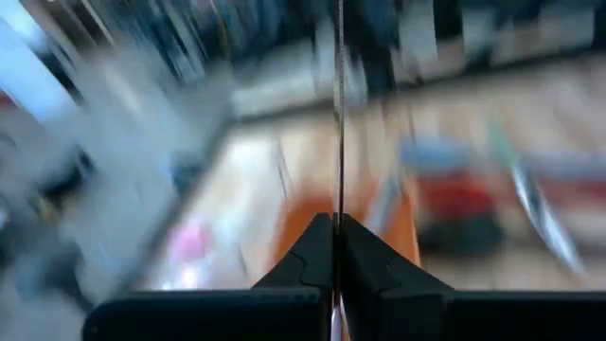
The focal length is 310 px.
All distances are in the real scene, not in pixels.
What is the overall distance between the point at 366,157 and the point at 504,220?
22.4 cm

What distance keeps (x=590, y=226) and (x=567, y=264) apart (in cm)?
5.5

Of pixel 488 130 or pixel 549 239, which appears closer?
pixel 549 239

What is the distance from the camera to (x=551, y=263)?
0.974 feet

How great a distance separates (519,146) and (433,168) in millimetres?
120

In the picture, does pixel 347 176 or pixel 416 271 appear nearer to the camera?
pixel 416 271

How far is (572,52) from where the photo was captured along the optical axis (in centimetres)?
53.4

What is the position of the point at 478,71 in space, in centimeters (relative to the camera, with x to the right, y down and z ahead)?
(33.8, -19.9, 59.4)

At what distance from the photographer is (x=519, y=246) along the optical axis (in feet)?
1.048

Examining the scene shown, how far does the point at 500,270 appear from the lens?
1.010 ft

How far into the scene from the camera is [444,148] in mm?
470

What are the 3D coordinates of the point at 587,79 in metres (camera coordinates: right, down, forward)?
(0.453, -0.152, 0.488)

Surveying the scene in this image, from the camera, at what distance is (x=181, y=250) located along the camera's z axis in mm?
475

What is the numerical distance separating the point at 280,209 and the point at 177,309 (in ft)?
1.487

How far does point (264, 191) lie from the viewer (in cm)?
53.4

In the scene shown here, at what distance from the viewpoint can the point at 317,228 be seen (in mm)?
91
